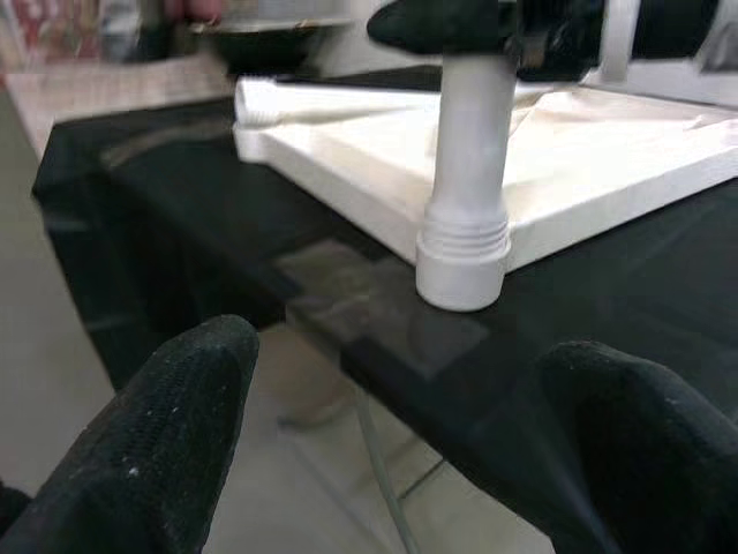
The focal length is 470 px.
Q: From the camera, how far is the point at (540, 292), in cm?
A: Close to 30.2cm.
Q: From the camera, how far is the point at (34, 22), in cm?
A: Close to 104.5cm.
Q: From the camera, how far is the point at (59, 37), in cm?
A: Close to 108.1cm.
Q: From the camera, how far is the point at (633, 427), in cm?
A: Close to 7.3cm.
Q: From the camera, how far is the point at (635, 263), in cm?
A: Close to 32.8cm.
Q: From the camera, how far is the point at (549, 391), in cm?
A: Close to 9.8cm.
